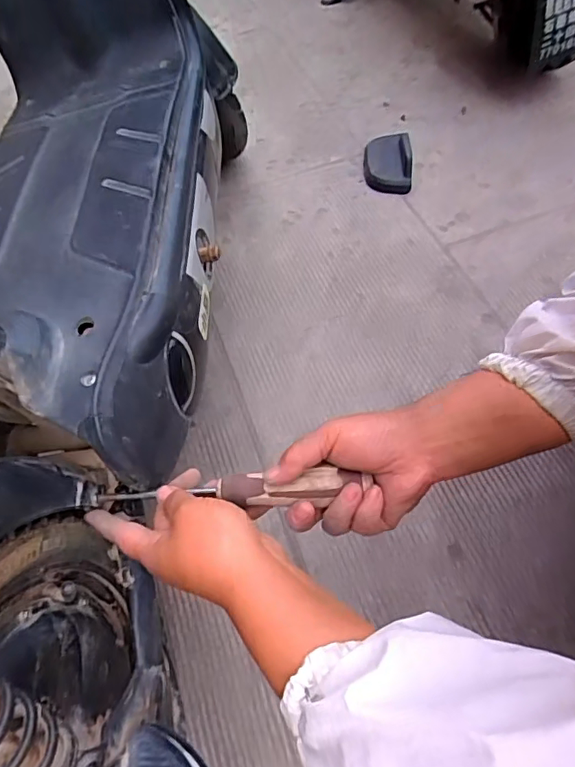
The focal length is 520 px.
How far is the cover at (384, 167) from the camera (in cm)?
94.7
